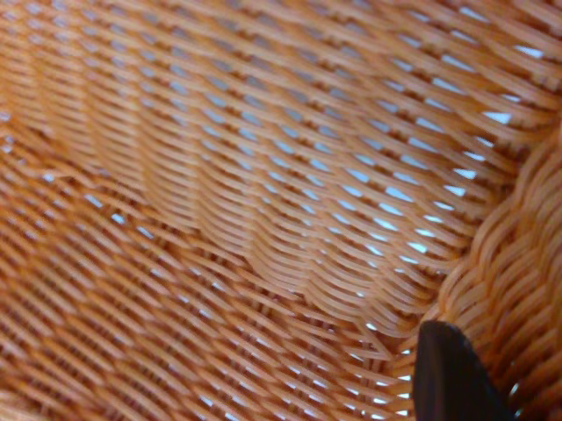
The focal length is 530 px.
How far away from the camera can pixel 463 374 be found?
4.00 inches

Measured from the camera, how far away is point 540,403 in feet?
0.319

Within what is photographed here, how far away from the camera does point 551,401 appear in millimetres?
94

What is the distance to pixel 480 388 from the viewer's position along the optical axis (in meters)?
0.098
